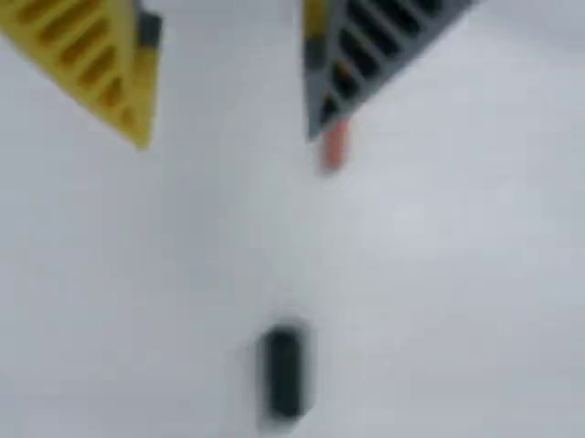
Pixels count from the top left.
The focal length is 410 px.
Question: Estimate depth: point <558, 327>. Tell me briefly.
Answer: About 244mm from the camera.

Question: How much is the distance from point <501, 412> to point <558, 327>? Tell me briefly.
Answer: Just about 61mm.

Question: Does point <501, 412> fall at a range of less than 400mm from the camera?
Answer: Yes.

